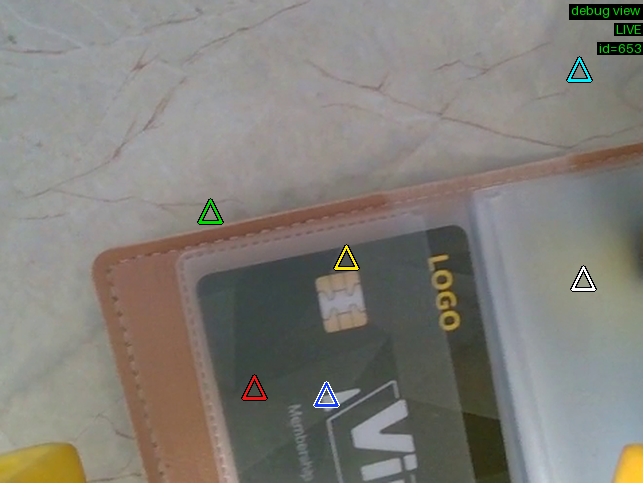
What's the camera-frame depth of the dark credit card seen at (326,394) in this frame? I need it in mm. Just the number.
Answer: 107
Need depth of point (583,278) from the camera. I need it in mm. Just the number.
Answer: 117
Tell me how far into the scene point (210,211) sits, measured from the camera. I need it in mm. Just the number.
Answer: 112
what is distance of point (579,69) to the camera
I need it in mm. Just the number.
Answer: 119
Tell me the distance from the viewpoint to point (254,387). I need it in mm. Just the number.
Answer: 107
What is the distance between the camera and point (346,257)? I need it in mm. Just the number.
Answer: 111
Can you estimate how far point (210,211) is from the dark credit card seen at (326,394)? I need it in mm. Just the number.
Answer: 45
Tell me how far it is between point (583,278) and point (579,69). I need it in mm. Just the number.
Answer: 47
